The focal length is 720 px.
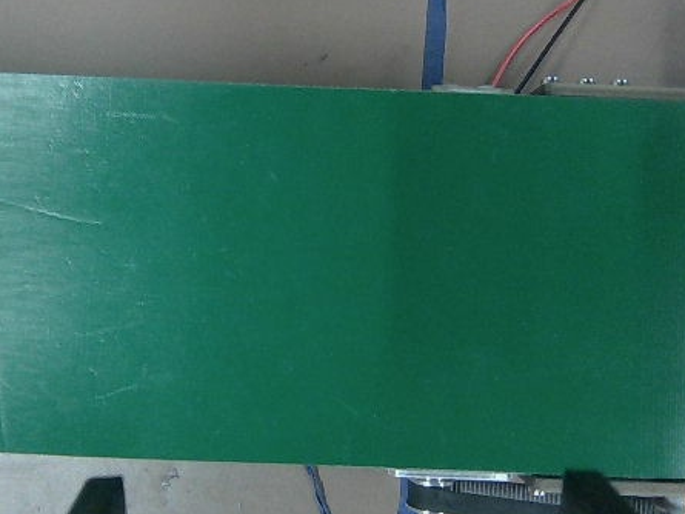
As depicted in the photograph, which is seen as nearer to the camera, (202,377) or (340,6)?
(202,377)

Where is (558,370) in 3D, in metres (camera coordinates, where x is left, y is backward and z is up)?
(-0.085, -0.292, -0.045)

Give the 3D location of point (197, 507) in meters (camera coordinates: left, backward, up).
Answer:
(0.071, -0.349, -0.123)

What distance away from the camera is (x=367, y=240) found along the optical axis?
11.28 inches

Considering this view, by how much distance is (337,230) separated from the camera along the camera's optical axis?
0.286 m

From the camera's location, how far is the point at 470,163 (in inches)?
11.35

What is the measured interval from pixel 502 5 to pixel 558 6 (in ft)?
0.090

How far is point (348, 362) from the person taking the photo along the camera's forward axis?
286 millimetres

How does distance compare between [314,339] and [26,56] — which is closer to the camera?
[314,339]

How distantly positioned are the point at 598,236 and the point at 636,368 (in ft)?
0.179

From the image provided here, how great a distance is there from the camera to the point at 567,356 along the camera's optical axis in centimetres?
29.3

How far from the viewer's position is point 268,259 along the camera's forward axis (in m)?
0.284

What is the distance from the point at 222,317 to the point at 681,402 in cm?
18.5

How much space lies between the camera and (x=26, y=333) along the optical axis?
0.907ft

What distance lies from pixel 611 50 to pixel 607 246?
0.124 m

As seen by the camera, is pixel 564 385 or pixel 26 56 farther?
pixel 26 56

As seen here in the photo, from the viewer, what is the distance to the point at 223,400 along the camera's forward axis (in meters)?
0.282

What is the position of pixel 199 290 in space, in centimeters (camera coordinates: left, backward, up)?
(5.7, -28.2, -1.3)

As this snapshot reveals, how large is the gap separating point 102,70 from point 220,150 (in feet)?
0.355

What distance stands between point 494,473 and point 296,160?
14.6cm

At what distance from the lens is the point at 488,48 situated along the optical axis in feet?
1.179
